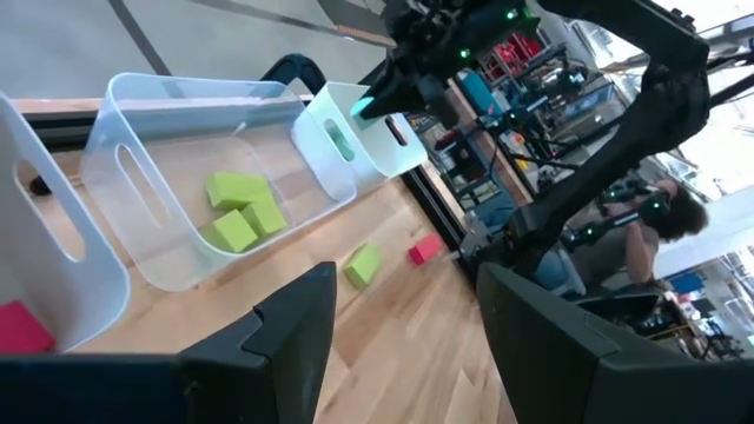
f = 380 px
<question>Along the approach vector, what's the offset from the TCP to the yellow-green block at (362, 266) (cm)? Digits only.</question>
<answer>30.1</answer>
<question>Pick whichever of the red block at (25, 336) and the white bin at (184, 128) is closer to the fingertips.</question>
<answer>red block</answer>
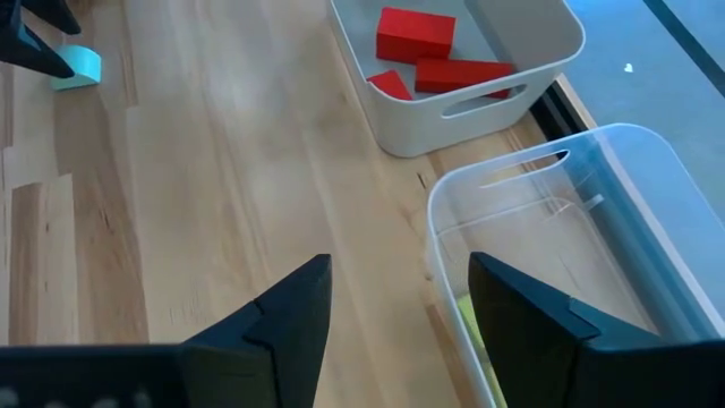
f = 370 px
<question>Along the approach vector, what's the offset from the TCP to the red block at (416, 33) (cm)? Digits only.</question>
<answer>22.5</answer>
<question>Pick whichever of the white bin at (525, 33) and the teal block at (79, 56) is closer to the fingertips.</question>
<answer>white bin</answer>
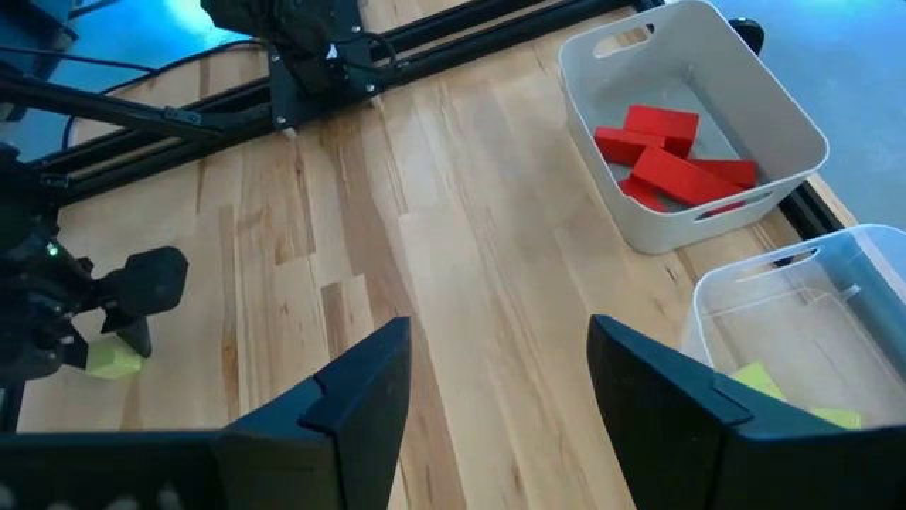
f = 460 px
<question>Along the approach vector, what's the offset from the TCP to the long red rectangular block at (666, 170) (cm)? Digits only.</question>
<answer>28.8</answer>
